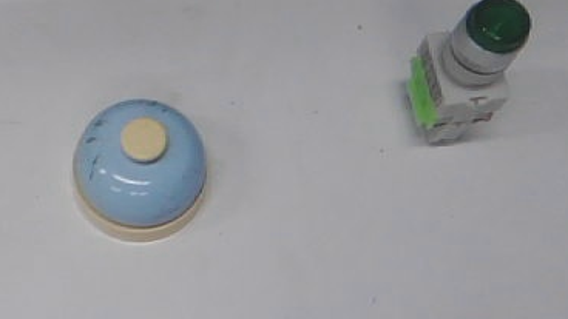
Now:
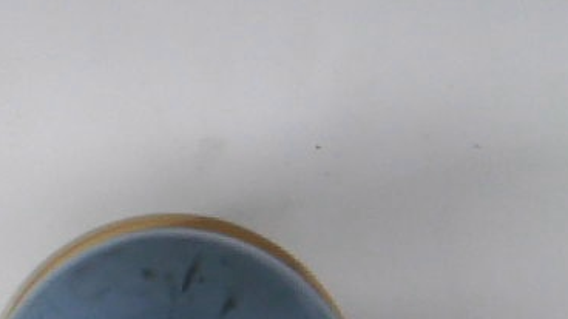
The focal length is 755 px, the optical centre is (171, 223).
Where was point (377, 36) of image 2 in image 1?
[266, 53]
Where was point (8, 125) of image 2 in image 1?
[64, 74]
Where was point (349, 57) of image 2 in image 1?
[251, 62]
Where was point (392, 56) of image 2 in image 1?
[274, 64]
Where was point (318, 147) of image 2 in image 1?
[232, 103]
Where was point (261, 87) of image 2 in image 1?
[204, 71]
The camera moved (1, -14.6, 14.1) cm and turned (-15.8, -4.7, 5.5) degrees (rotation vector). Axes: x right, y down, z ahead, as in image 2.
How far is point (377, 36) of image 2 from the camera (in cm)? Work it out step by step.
Match in image 1: (266, 53)
Lens distortion: small
Corrected for the turn = (266, 53) rotated by (15.8, 4.7, -5.5) degrees = (315, -204)
Disparity in y = -204 - 36 = -240 px
Pixels from centre = -204 - 223 = -427 px
Depth = (focal length * move down - pixels from centre * move ahead) / disparity = (755 * (-14.6) - (-427) * 14.1) / (-240) = (-11023 - (-6020.7)) / (-240) = -5002.3 / (-240) = 20.8 cm
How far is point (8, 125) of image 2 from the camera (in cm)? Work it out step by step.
Match in image 1: (64, 74)
Lens distortion: small
Corrected for the turn = (64, 74) rotated by (15.8, 4.7, -5.5) degrees = (94, -149)
Disparity in y = -149 - 125 = -274 px
Pixels from centre = -149 - 223 = -372 px
Depth = (focal length * move down - pixels from centre * move ahead) / disparity = (755 * (-14.6) - (-372) * 14.1) / (-274) = (-11023 - (-5245.2)) / (-274) = -5777.8 / (-274) = 21.1 cm
